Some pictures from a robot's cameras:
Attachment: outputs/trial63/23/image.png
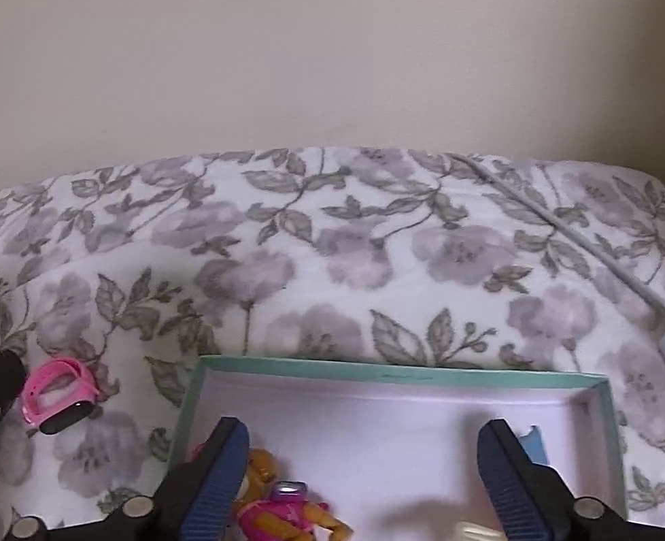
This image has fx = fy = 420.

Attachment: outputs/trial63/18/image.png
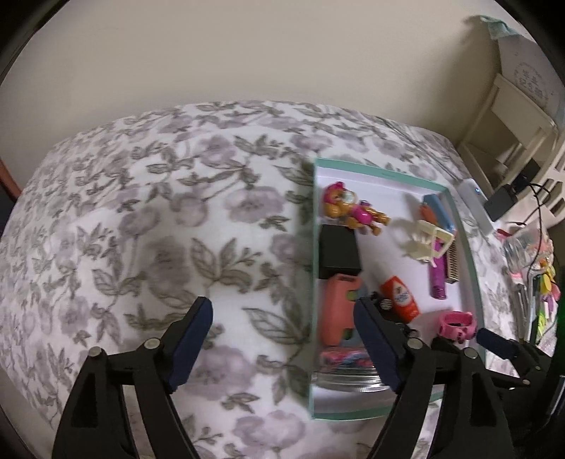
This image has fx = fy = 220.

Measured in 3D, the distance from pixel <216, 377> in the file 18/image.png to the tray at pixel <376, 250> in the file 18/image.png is two hundred twenty millimetres.
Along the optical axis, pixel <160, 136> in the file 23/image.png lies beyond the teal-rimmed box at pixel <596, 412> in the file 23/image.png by one hundred ninety-seven millimetres.
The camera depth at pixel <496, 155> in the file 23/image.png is three hundred sixty-eight millimetres.
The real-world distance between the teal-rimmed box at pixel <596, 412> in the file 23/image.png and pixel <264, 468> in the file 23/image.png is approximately one hundred eighty-four millimetres.
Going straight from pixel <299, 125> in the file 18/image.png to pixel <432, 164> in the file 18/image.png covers two hundred seventy-nine millimetres.
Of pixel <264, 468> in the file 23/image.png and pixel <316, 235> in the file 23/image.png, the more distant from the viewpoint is pixel <316, 235> in the file 23/image.png.
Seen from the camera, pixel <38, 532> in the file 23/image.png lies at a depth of fifty-six millimetres.
